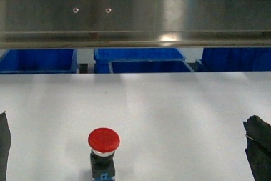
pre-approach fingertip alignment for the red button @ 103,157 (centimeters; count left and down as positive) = (+0.3, +19.6)
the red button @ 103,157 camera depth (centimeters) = 34.5
